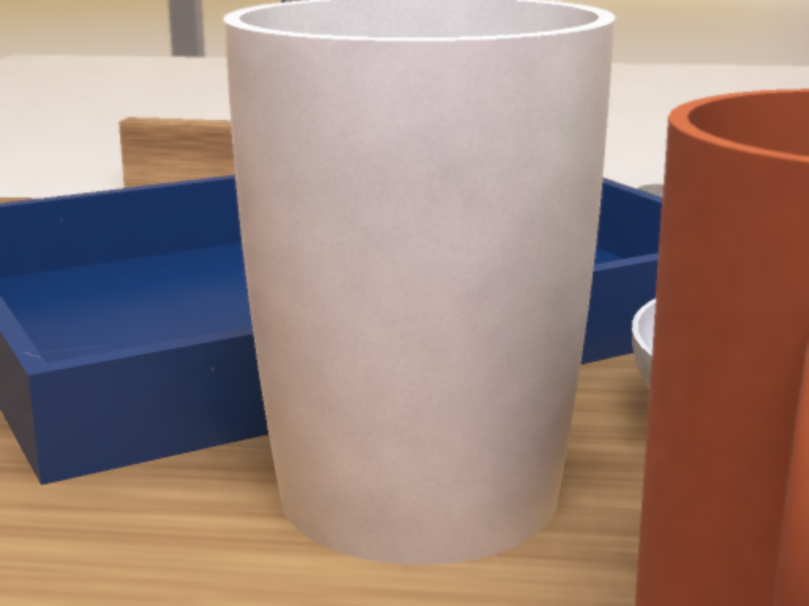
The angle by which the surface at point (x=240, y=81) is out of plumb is 1°.
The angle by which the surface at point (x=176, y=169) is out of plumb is 0°.
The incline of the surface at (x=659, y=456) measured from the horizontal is 90°.
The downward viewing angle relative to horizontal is 19°.
